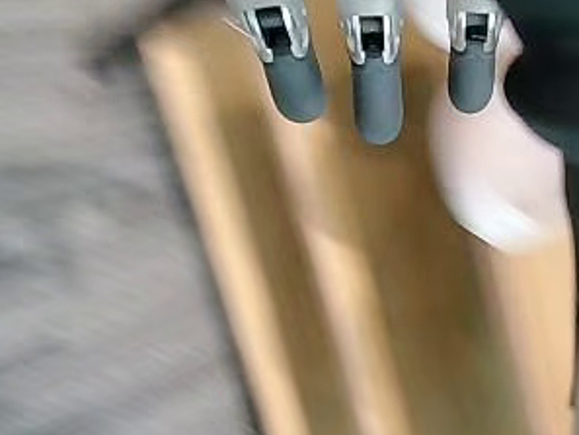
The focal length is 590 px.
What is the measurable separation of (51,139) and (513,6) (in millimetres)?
596

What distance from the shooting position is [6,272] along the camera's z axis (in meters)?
0.59

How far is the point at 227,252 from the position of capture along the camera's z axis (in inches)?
22.62

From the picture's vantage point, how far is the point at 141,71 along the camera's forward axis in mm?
644

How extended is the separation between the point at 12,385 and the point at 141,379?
0.11 meters

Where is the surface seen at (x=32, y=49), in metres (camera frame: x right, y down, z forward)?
(-0.227, -0.154, 0.595)

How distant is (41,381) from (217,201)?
22.8 cm

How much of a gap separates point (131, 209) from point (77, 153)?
0.240ft

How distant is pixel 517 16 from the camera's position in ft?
0.20

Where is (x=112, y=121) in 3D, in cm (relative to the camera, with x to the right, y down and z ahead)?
(-17.0, -9.6, 63.1)

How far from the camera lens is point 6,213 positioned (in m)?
0.59

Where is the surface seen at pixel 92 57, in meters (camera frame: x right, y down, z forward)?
(-0.185, -0.156, 0.621)

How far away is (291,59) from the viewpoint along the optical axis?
0.15 m

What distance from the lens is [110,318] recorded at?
2.070 feet

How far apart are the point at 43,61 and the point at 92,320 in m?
0.25

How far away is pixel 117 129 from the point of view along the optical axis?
63.5 cm

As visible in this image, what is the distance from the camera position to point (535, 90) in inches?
2.41
